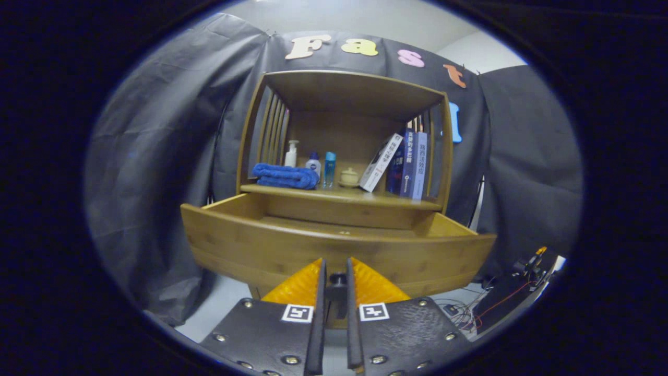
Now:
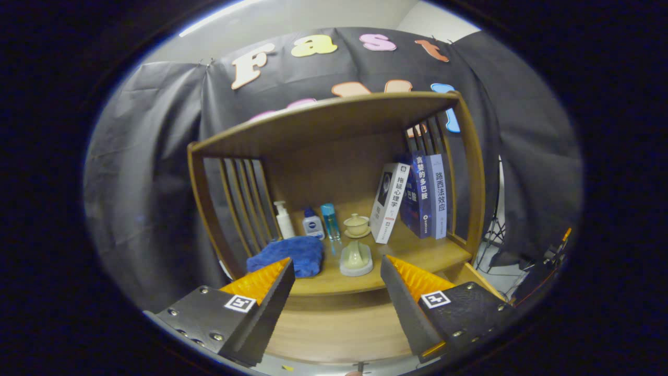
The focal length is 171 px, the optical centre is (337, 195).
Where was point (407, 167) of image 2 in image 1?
[400, 137]
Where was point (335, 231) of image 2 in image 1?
[330, 179]
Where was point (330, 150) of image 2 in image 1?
[346, 120]
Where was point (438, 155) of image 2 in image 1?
[425, 134]
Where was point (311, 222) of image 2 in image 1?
[313, 164]
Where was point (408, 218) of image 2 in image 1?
[392, 181]
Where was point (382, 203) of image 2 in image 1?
[374, 163]
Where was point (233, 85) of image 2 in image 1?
[286, 56]
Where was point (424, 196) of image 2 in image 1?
[408, 160]
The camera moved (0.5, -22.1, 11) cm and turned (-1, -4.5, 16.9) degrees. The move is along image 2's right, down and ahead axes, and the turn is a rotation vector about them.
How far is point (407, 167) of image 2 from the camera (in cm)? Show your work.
In image 1: (400, 137)
Lens distortion: too large to triangulate
Depth: about 41.5 cm
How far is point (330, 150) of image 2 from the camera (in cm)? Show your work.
In image 1: (346, 120)
Lens distortion: too large to triangulate
Depth: about 58.5 cm
